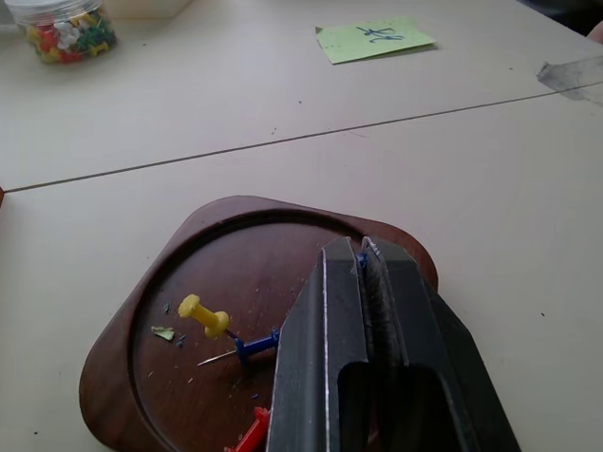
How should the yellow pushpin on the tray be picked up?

By its plastic head, avoiding the sharp point

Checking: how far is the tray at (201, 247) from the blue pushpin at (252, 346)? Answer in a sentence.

The tray at (201, 247) and the blue pushpin at (252, 346) are 5cm apart.

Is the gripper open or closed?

Closed, or nearly closed

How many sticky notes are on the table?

One

